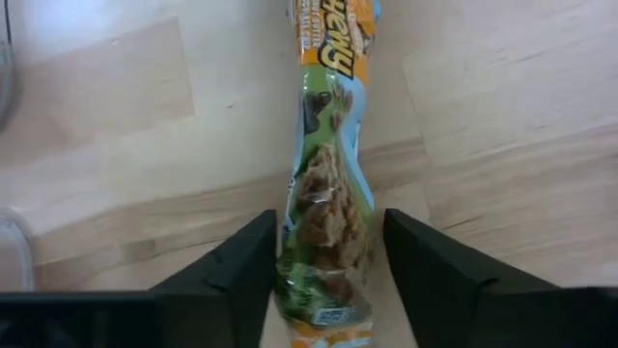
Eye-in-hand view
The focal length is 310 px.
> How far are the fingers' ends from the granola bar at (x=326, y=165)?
0.031m.
